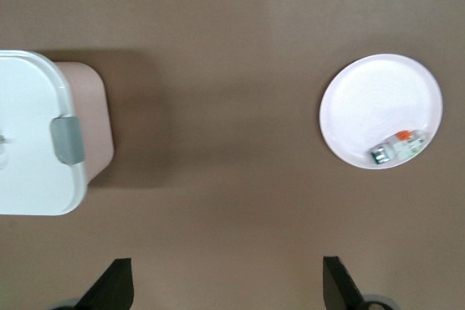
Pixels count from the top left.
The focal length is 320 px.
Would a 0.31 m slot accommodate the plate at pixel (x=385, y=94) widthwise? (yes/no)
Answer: Yes
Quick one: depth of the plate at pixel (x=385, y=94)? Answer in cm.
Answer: About 51.1 cm
